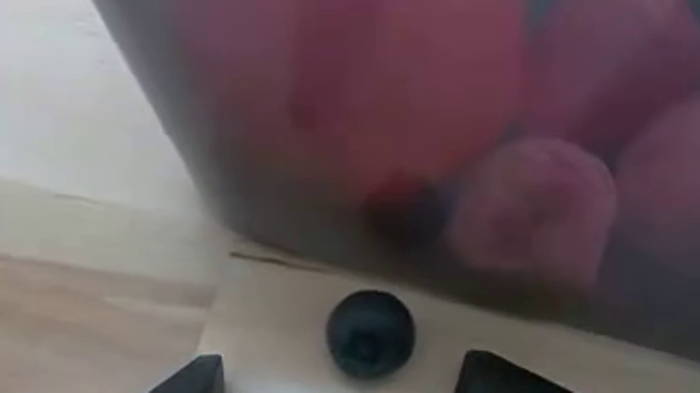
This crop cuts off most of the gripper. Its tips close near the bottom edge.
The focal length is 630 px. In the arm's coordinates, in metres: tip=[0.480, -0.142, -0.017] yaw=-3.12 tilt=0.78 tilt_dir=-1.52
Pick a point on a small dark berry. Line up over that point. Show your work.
Small dark berry: at (371, 332)
Where the gripper would land: (347, 374)
Gap right in the picture ≈ 0.003 m
Gap up in the picture ≈ 0.005 m
Picture right, in the arm's axes = (cos(yaw), sin(yaw)) = (cos(-3.12), sin(-3.12)) = (-1.000, -0.022)
Picture up, in the arm's axes = (-sin(yaw), cos(yaw)) = (0.022, -1.000)
Move = gap right · picture right + gap up · picture up = 0.003 · (-1.000, -0.022) + 0.005 · (0.022, -1.000) = (-0.003, -0.005) m
Goal = tip + move = (0.480, -0.142) + (-0.003, -0.005) = (0.477, -0.147) m
Distance to move = √((-0.003)² + (-0.005)²) = 0.006 m
Lined up to begin with (within 0.02 m)? 0.006 < 0.02, so yes
